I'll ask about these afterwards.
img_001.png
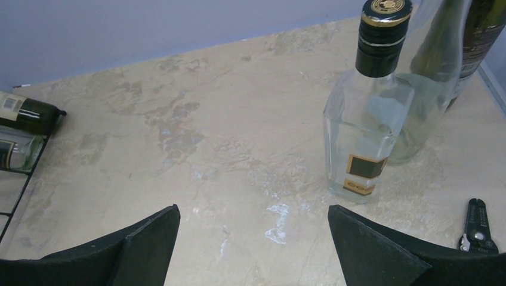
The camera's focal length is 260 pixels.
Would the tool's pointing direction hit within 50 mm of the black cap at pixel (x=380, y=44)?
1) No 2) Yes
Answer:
1
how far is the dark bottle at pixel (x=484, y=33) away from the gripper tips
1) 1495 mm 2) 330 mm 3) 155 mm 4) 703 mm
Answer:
2
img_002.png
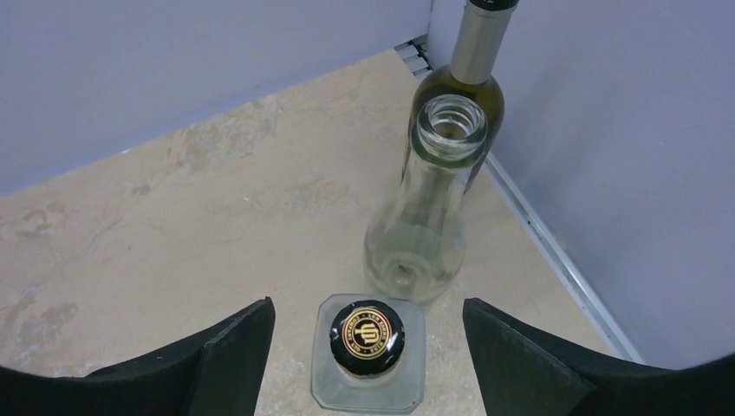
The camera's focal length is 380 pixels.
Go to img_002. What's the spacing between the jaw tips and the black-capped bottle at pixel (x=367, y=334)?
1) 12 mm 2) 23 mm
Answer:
1
